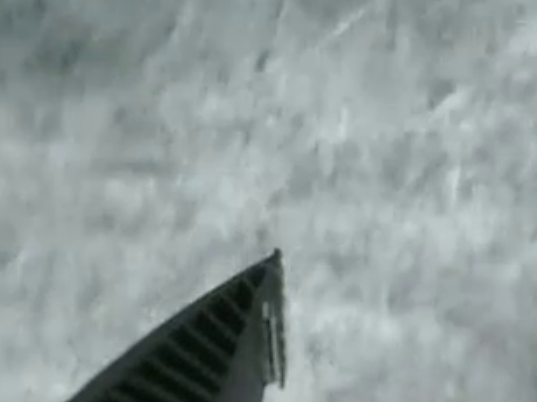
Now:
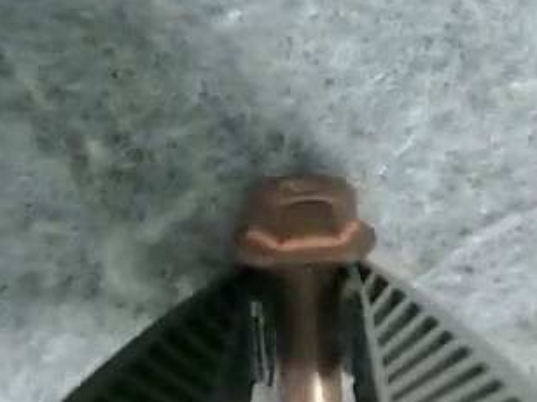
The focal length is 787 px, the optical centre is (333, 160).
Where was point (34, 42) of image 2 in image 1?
out of view
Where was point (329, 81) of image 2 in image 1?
out of view
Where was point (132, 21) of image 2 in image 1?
out of view
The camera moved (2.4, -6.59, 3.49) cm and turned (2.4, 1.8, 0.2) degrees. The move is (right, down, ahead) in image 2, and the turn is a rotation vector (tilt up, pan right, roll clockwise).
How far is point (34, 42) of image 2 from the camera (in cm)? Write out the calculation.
In image 1: out of view, so can't triangulate
Estimated depth ~ 11.3 cm
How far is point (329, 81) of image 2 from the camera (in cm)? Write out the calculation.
In image 1: out of view, so can't triangulate
Estimated depth ~ 11.7 cm
